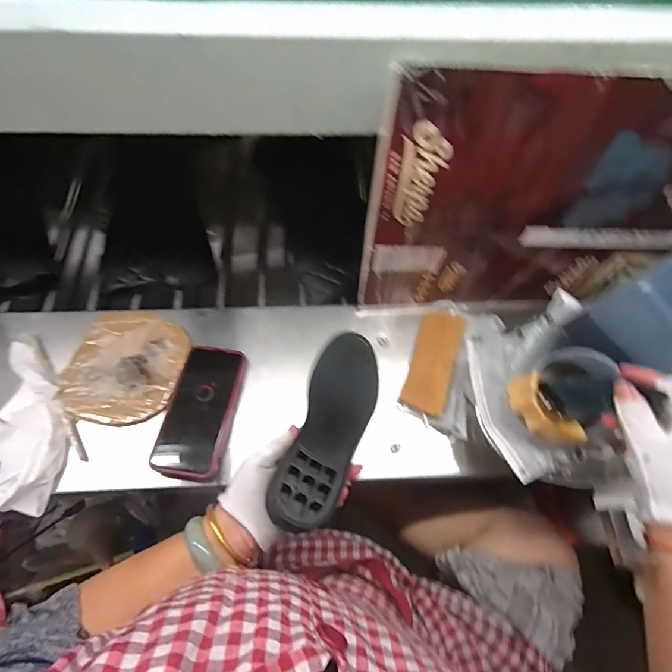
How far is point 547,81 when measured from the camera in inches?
11.98

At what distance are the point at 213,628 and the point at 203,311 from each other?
1.382 ft

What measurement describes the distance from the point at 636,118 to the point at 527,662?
57.4cm

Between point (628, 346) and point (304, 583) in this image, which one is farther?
point (628, 346)

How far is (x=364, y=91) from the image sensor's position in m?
0.319

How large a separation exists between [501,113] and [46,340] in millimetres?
604

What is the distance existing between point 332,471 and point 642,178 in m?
0.417

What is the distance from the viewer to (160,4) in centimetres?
28.4

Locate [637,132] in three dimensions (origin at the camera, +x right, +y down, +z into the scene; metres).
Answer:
(0.259, -0.175, 0.338)

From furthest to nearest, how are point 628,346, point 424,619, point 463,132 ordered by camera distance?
point 424,619, point 628,346, point 463,132

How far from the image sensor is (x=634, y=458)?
307mm

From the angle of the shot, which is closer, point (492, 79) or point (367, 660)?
point (367, 660)

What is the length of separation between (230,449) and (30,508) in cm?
22.5

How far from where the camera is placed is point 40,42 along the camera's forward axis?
27.9cm

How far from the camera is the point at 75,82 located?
30.4 centimetres

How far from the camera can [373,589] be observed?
0.463 meters

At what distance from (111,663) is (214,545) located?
166 mm

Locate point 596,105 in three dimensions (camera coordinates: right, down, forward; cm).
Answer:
(21.2, -18.7, 32.0)

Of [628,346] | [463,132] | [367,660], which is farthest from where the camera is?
[628,346]

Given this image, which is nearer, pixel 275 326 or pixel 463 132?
pixel 463 132

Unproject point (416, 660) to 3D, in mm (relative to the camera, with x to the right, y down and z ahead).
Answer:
(59, 238, 289)

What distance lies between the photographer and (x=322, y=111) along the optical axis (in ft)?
1.110

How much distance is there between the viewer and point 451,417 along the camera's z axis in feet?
1.626
